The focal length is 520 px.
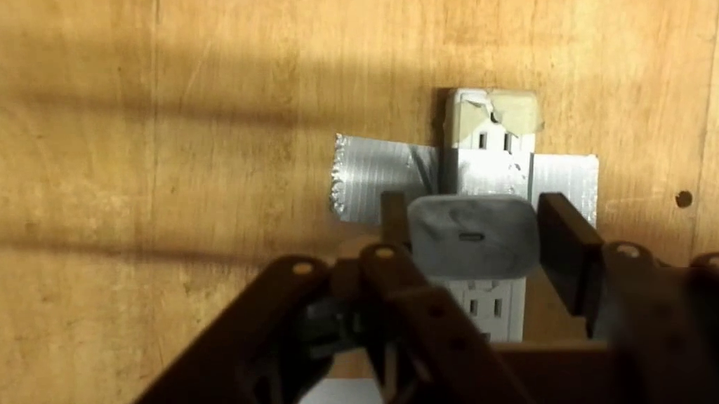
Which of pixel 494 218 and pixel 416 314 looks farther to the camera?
pixel 494 218

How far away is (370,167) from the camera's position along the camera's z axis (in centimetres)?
28.6

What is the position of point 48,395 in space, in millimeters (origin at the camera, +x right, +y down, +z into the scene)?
(-170, 107, 294)

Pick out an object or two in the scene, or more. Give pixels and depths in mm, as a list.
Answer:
- charger (475, 254): 159 mm

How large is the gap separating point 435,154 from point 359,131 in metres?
0.044

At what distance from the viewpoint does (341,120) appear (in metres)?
0.284

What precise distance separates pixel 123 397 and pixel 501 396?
11.02 inches

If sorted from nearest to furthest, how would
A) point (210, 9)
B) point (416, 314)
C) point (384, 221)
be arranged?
1. point (416, 314)
2. point (384, 221)
3. point (210, 9)

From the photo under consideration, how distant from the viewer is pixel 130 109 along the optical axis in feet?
0.925

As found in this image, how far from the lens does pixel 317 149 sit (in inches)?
11.22

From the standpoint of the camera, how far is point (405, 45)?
28.1cm

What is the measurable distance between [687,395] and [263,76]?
0.250 metres

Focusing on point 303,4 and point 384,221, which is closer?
point 384,221

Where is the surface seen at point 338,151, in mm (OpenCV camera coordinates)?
(-12, -28, 285)

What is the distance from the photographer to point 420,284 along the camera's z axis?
11.2cm

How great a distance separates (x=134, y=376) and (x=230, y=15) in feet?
0.672

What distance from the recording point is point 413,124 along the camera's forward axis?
0.933ft

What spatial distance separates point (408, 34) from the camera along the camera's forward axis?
280 mm
